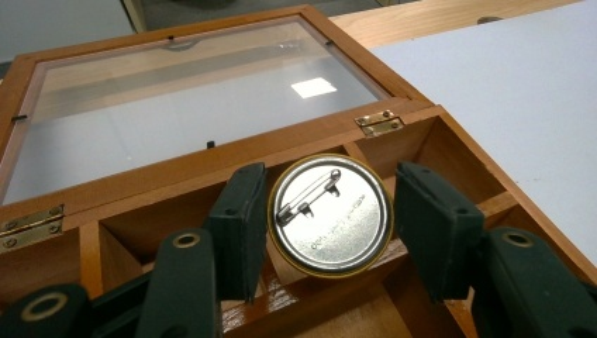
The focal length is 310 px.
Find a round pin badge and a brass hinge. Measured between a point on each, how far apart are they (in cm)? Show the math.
Round pin badge: pixel (330, 216), depth: about 9.4 cm
Brass hinge: pixel (26, 230), depth: about 13.0 cm
Offset across the image: about 12.7 cm
Depth offset = 13.0 - 9.4 = 3.6 cm
Distance = sqrt(offset across the image^2 + depth offset^2) = sqrt(12.7^2 + 3.6^2) = 13.2 cm
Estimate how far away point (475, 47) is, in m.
0.306
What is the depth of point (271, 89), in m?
0.234
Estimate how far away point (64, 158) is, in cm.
18.5
